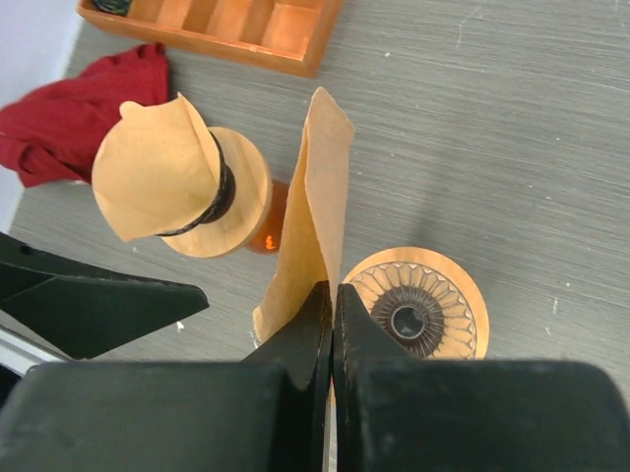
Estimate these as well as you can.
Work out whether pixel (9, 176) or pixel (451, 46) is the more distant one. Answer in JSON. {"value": "pixel (9, 176)"}
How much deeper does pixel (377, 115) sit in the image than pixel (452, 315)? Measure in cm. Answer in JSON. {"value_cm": 18.8}
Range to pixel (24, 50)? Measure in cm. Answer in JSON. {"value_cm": 65.2}
